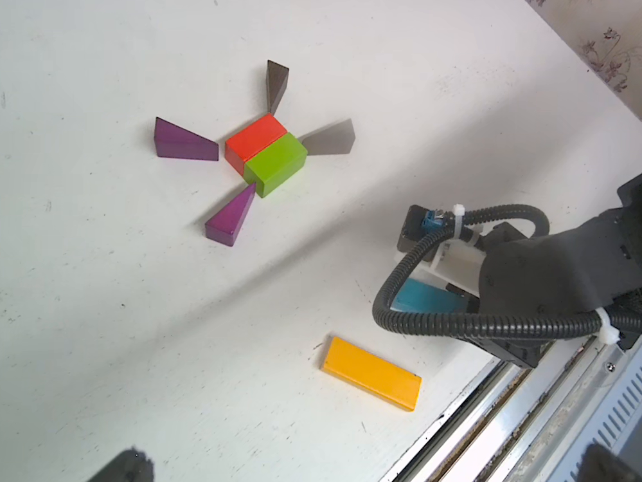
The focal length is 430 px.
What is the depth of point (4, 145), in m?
0.397
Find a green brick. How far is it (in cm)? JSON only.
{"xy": [283, 156], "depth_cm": 44.1}
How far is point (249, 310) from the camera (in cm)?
39.7
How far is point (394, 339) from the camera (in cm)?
42.4
